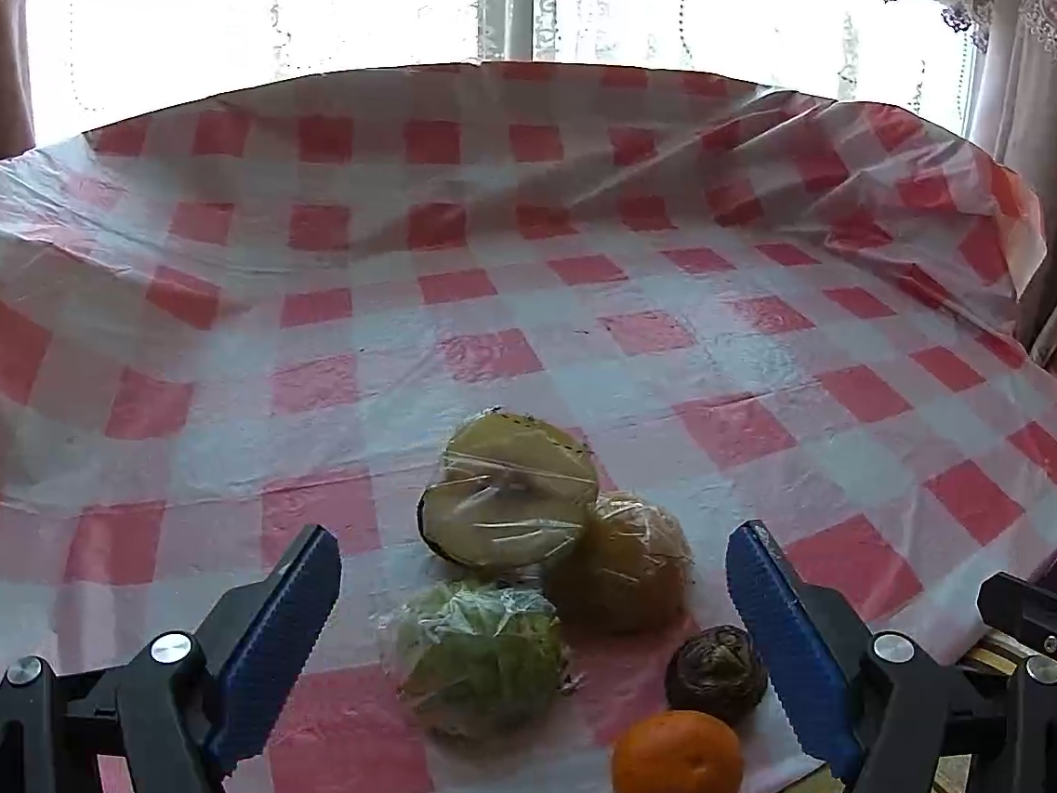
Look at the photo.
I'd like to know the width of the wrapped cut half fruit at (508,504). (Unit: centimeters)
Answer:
For the wrapped cut half fruit at (508,504), the width is 5.9cm.
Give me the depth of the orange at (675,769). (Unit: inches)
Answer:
The orange at (675,769) is at a depth of 5.2in.
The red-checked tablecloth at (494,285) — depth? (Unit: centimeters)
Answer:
The red-checked tablecloth at (494,285) appears at a camera distance of 45.0cm.
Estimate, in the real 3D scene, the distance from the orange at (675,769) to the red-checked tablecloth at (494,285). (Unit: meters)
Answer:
Going straight from the orange at (675,769) to the red-checked tablecloth at (494,285) covers 0.375m.
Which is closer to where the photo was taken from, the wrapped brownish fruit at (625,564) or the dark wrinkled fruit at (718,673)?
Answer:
The nearer to the camera, of the wrapped brownish fruit at (625,564) and the dark wrinkled fruit at (718,673), is the dark wrinkled fruit.
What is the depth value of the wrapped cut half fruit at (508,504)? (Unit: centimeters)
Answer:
The camera is separated from the wrapped cut half fruit at (508,504) by 20.3cm.
